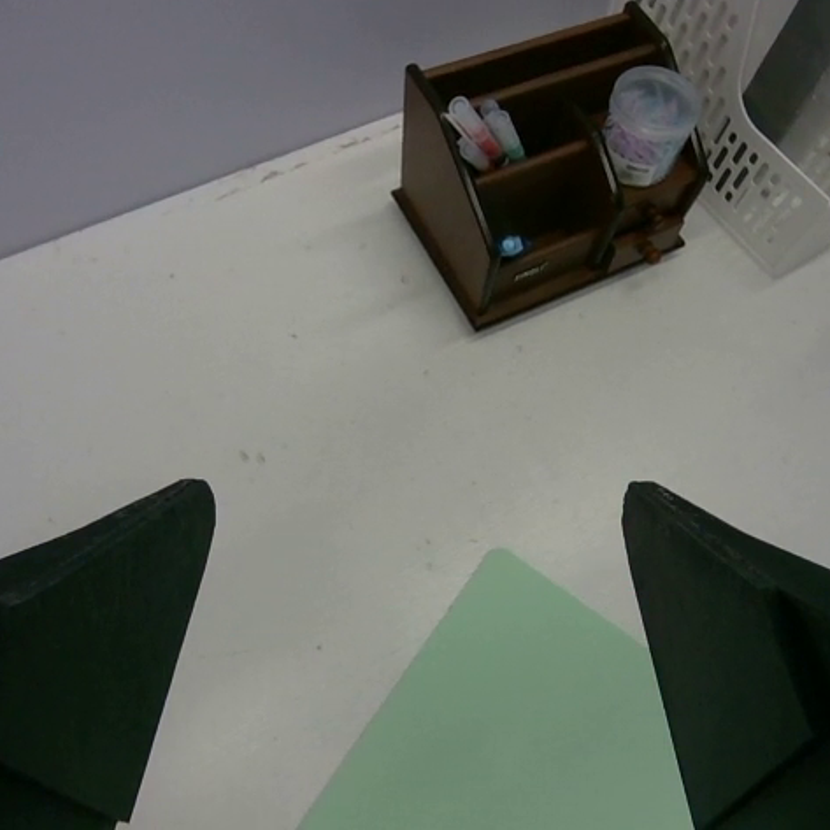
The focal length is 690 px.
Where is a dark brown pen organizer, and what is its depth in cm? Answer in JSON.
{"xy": [592, 225], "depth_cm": 50.2}
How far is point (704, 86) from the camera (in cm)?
53.5
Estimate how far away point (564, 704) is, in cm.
41.8
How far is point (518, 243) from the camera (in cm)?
45.4
